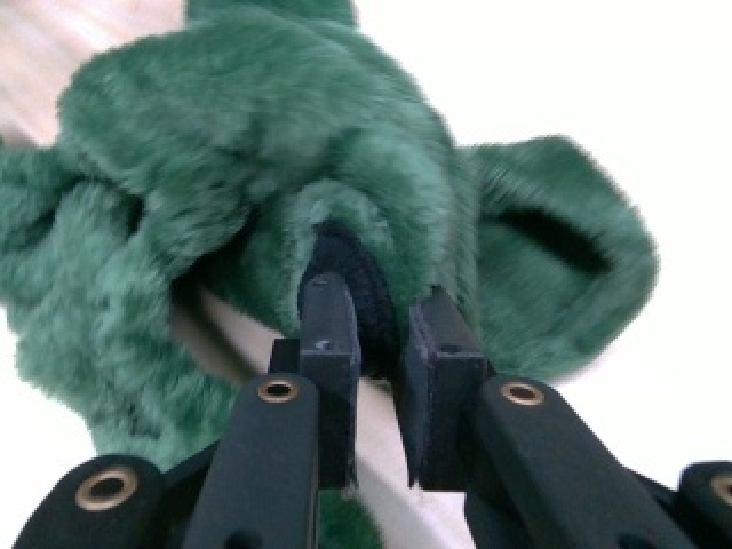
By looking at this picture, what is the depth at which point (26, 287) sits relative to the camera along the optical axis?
5.50 inches

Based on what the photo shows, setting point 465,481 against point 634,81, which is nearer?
point 465,481

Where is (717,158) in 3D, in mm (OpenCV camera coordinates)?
(142, -47, 216)

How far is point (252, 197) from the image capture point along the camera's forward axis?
0.377 ft

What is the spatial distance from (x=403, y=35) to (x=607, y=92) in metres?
0.100

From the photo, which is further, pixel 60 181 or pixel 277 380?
pixel 60 181

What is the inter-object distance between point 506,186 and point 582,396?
71 mm

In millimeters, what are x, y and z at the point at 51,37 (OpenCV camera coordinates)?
(-169, -128, 251)

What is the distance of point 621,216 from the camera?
0.136m

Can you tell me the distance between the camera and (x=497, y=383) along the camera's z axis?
7.4cm

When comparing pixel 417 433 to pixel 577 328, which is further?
pixel 577 328

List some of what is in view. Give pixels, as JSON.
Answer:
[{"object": "cloth", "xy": [213, 126]}]

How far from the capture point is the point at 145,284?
0.331 feet

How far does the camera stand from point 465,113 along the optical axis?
226 millimetres

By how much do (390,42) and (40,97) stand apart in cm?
17.5

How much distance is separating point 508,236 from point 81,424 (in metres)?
0.152

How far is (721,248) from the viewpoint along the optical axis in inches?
7.65

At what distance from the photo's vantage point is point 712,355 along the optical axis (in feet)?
0.568
